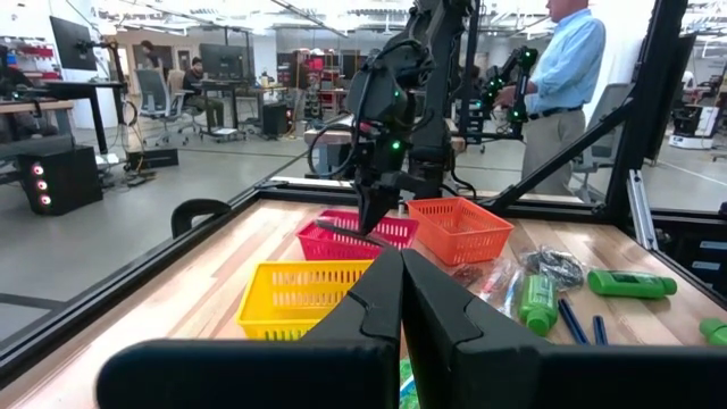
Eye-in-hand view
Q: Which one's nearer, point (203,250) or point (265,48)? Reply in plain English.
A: The closer one is point (203,250).
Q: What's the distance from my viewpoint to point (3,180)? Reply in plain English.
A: 3363mm or so.
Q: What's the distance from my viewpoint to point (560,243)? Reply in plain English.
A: It's 652mm away.
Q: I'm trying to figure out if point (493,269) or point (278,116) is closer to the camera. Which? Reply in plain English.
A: Point (493,269) is in front.
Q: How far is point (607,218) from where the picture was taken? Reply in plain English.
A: Approximately 740mm.
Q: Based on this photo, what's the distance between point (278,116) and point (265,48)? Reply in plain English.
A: Close to 852mm.
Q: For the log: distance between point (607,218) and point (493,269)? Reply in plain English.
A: approx 363mm
